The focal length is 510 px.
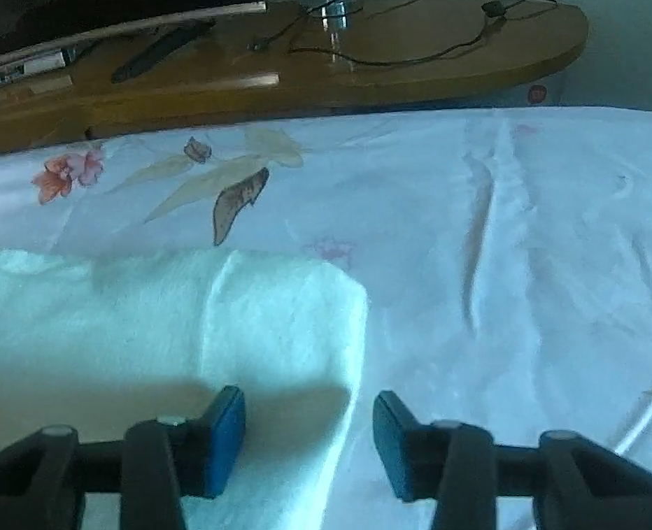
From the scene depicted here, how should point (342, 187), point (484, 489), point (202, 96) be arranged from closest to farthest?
point (484, 489) → point (342, 187) → point (202, 96)

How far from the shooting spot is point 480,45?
2.259 feet

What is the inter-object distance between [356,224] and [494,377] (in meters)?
0.11

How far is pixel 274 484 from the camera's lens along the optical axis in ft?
0.43

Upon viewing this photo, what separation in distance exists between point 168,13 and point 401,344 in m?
0.73

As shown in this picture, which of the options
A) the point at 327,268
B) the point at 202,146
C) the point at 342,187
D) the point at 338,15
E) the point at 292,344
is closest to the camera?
the point at 292,344

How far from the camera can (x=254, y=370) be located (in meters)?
0.17

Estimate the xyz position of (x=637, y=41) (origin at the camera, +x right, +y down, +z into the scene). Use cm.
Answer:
(62.6, -45.0, 83.1)

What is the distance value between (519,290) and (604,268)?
4.8 centimetres

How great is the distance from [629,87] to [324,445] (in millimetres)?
1079

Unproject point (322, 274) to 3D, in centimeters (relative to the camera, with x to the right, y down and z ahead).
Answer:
(-0.1, 0.4, 19.5)

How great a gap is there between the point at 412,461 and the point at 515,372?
4.34 inches

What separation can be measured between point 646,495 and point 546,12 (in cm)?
93.4

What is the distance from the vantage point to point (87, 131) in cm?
72.9

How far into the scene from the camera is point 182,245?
0.887 feet

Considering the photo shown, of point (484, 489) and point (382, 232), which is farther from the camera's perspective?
point (382, 232)

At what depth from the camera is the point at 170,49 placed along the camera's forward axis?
0.75 meters

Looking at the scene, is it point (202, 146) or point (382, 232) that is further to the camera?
point (202, 146)

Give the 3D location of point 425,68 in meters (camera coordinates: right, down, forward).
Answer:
(0.132, -0.260, 0.641)

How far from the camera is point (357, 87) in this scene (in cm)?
62.6

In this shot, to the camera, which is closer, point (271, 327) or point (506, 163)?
point (271, 327)

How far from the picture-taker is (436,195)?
27.8 centimetres

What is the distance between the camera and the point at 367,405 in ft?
0.62
